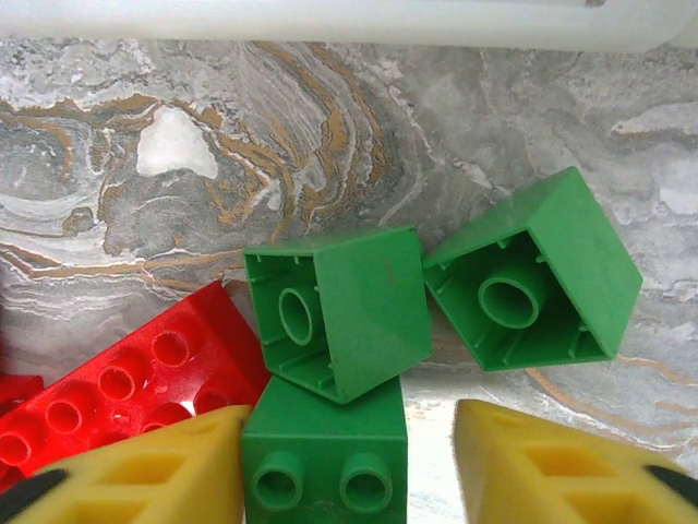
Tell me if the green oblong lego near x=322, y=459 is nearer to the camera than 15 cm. yes
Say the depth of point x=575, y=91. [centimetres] around 10.1 cm
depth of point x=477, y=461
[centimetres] around 7.9 cm
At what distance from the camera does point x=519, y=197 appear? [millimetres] around 100 mm
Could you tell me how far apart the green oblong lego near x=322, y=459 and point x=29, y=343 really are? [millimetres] around 97 mm
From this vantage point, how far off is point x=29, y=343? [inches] around 4.7 in
